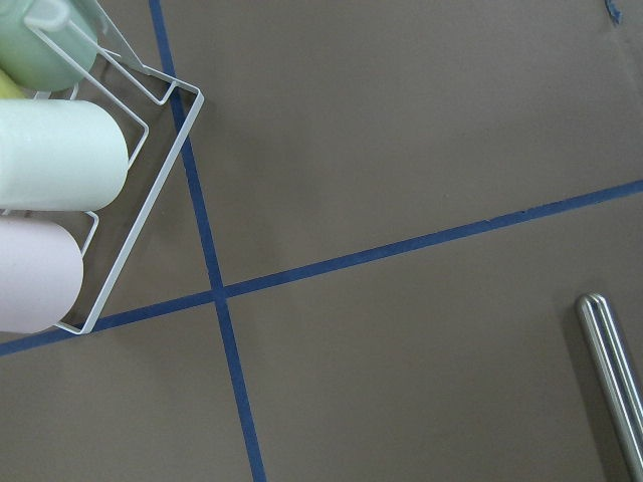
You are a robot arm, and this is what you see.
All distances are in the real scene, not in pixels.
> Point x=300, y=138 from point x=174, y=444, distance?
In the real scene, point x=300, y=138 and point x=174, y=444 are separated by 10.7in, point to point.
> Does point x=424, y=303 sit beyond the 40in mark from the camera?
no
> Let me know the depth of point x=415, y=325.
From where the picture was taken, point x=415, y=325 is about 15.1in away.
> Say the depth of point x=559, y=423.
The image puts point x=559, y=423 at a depth of 14.6in.
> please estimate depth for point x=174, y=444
Point x=174, y=444 has a depth from the camera of 14.6in.
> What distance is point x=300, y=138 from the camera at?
Point x=300, y=138 sits 16.0in from the camera.
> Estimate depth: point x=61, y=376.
From the lens, point x=61, y=376 is about 14.9in away.
